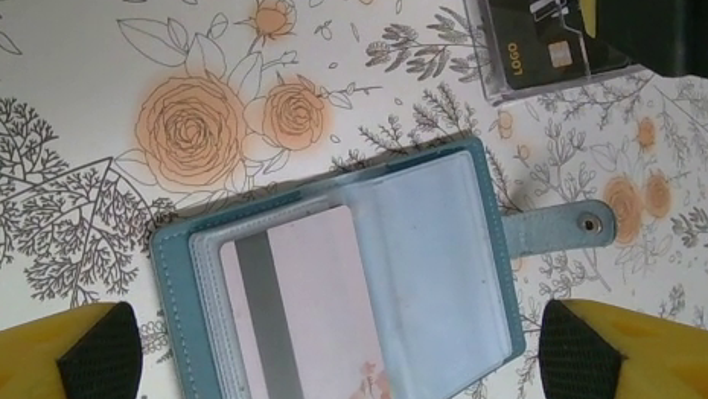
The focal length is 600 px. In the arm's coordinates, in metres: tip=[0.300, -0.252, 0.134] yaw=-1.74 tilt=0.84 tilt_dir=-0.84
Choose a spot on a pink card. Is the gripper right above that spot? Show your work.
Pink card: at (323, 340)
Going straight down, the gripper lands at: (130, 273)
Offset right in the image ≈ 0.066 m
Offset up in the image ≈ -0.027 m
Image right, in the arm's axes = (cos(yaw), sin(yaw)) = (cos(-1.74), sin(-1.74)) = (-0.168, -0.986)
Image up, in the arm's axes = (-sin(yaw), cos(yaw)) = (0.986, -0.168)
Move = offset right × image right + offset up × image up = 0.066 × (-0.168, -0.986) + (-0.027) × (0.986, -0.168) = (-0.038, -0.061) m
New position = tip + move = (0.300, -0.252) + (-0.038, -0.061) = (0.262, -0.313) m
Length of the move = √((-0.038)² + (-0.061)²) = 0.072 m
Lined up (within 0.02 m)? 0.072 ≥ 0.02, so no
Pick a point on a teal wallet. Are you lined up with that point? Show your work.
Teal wallet: at (180, 328)
Going straight down, the gripper lands at: (130, 273)
Offset right in the image ≈ 0.015 m
Offset up in the image ≈ -0.018 m
Image right, in the arm's axes = (cos(yaw), sin(yaw)) = (cos(-1.74), sin(-1.74)) = (-0.168, -0.986)
Image up, in the arm's axes = (-sin(yaw), cos(yaw)) = (0.986, -0.168)
Move = offset right × image right + offset up × image up = 0.015 × (-0.168, -0.986) + (-0.018) × (0.986, -0.168) = (-0.020, -0.012) m
New position = tip + move = (0.300, -0.252) + (-0.020, -0.012) = (0.280, -0.264) m
Length of the move = √((-0.020)² + (-0.012)²) = 0.023 m
Lined up (within 0.02 m)? 0.023 ≥ 0.02, so no
